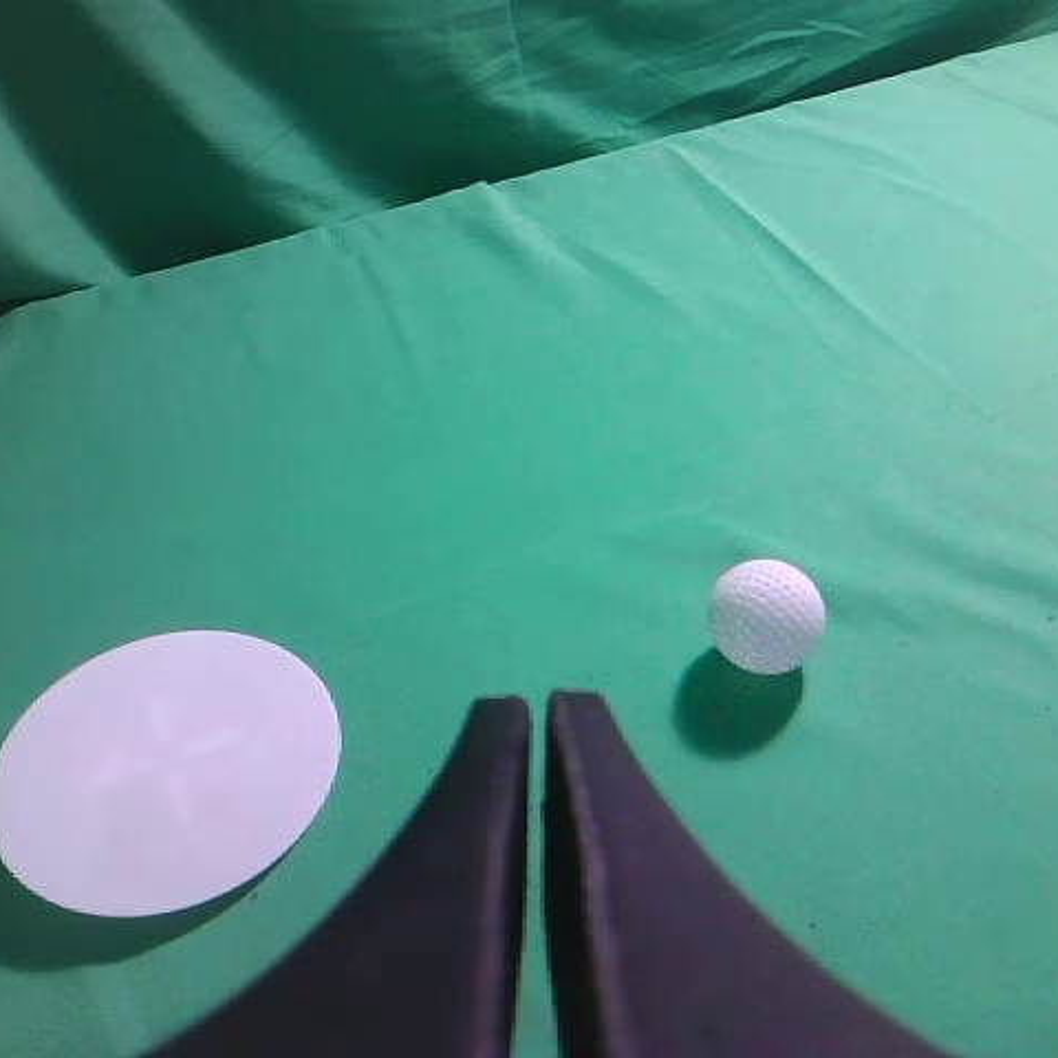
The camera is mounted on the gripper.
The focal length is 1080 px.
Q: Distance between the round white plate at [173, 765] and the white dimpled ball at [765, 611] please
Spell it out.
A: two hundred fifteen millimetres
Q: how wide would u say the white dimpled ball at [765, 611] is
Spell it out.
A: thirty-eight millimetres
